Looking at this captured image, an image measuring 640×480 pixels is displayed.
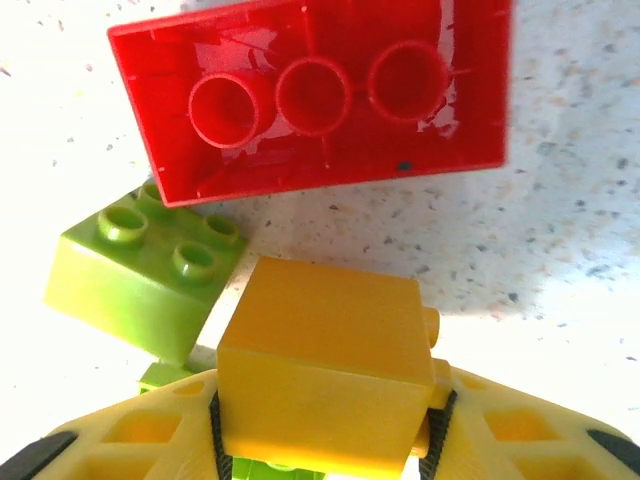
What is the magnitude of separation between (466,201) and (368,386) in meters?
0.052

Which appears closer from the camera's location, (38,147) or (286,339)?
(286,339)

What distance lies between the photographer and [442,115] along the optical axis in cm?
8.2

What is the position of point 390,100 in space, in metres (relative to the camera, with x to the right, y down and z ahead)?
(0.012, -0.025, 0.067)

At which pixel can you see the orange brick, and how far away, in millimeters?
(325, 370), 66 millimeters

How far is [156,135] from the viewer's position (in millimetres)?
72

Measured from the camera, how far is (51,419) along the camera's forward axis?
0.472 feet

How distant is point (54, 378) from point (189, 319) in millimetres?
92

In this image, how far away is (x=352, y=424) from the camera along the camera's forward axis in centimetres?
7.1

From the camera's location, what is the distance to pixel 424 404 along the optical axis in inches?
2.67

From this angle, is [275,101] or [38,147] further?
[38,147]

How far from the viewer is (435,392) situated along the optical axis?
73 millimetres

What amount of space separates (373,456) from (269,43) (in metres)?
0.086

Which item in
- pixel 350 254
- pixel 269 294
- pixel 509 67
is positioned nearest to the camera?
pixel 509 67

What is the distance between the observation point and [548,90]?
8.3cm

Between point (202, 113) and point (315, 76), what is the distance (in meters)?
0.021

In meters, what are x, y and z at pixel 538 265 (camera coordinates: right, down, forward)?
(0.056, 0.006, 0.100)

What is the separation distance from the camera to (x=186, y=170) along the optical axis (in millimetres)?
79
